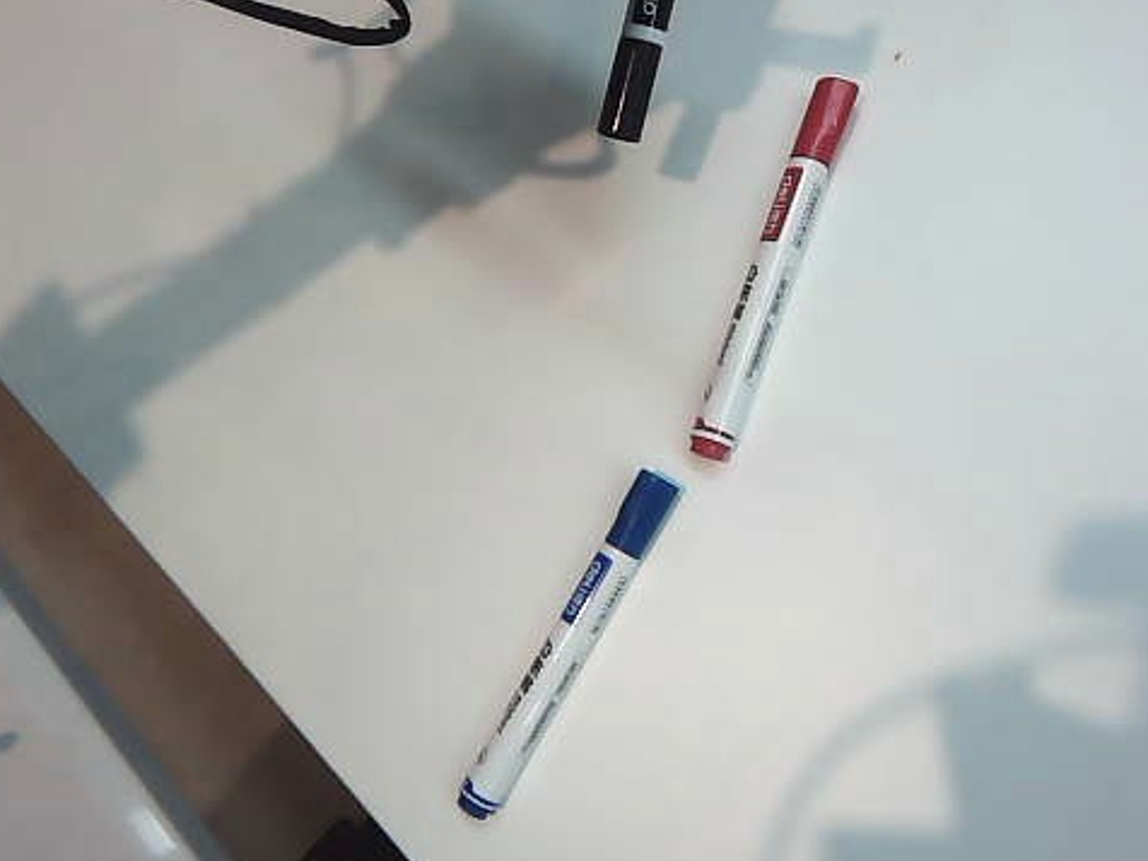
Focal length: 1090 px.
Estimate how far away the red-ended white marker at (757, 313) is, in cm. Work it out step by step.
Actual size: about 14.4 cm
Endpoints: (708, 458), (839, 79)
Size in the image = sqrt((839 - 708)^2 + (458 - 79)^2) = 401 px
Depth = focal length * actual size / size in the image = 1090 * 14.4 / 401 = 39.1 cm
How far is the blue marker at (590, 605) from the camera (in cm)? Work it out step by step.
Actual size: about 14.4 cm
Endpoints: (473, 813), (664, 475)
Size in the image = sqrt((664 - 473)^2 + (813 - 475)^2) = 388 px
Depth = focal length * actual size / size in the image = 1090 * 14.4 / 388 = 40.5 cm
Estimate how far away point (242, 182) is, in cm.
50.2
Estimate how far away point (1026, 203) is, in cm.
38.2
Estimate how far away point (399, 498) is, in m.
0.45
